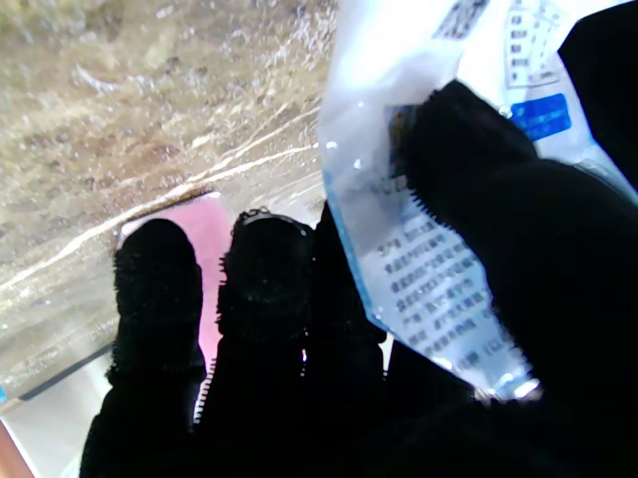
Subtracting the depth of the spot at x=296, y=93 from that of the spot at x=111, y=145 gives -4.0 cm.
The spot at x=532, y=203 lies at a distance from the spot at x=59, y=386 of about 68.2 cm.
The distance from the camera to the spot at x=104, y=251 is 19.3 cm.
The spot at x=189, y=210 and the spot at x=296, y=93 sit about 8.2 cm from each other.
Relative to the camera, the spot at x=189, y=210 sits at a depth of 19.1 cm.
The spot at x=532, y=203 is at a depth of 6.3 cm.
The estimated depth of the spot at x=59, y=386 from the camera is 54.8 cm.
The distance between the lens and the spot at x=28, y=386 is 43.2 cm.
